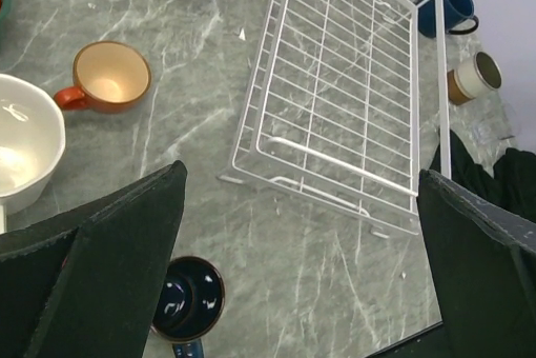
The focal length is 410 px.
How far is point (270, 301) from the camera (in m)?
0.44
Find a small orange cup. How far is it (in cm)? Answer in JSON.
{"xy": [111, 72], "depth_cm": 37.7}
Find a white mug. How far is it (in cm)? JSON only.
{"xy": [22, 121], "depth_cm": 28.3}
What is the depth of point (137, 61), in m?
0.39
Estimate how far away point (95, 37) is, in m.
0.43
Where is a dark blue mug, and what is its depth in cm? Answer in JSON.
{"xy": [190, 303], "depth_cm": 34.5}
